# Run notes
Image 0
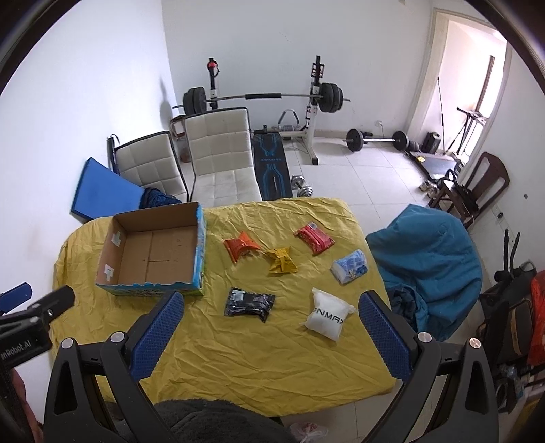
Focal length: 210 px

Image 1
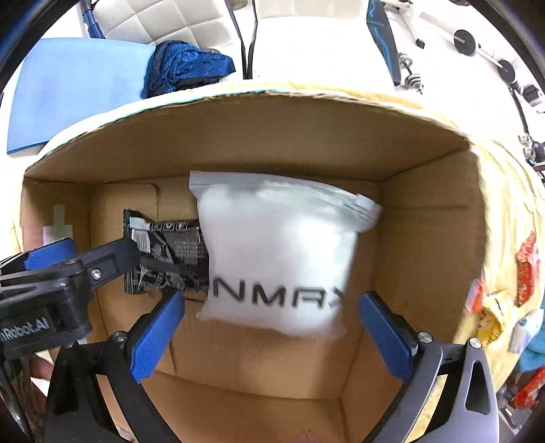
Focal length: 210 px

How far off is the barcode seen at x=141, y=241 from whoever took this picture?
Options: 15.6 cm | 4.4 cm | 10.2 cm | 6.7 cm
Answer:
15.6 cm
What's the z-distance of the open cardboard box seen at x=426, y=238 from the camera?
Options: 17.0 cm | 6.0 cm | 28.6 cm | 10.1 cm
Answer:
10.1 cm
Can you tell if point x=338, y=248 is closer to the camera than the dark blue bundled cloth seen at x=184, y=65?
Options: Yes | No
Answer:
Yes
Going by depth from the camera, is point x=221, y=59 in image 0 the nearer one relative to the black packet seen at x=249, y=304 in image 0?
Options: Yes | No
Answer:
No
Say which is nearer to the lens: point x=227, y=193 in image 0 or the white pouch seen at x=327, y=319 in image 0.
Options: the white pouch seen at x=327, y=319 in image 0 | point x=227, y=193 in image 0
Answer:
the white pouch seen at x=327, y=319 in image 0
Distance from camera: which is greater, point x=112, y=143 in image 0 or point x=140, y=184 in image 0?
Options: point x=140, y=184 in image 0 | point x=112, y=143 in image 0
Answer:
point x=140, y=184 in image 0
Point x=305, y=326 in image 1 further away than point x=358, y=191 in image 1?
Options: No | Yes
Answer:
No
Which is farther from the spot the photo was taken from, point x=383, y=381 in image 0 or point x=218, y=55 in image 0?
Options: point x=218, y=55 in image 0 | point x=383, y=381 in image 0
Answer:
point x=218, y=55 in image 0
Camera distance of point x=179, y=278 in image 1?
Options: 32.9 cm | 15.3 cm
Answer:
15.3 cm
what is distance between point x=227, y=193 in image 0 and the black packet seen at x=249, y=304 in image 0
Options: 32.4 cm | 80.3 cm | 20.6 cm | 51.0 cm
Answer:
80.3 cm
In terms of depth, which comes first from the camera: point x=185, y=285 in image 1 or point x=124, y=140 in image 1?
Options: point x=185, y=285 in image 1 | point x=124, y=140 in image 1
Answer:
point x=124, y=140 in image 1
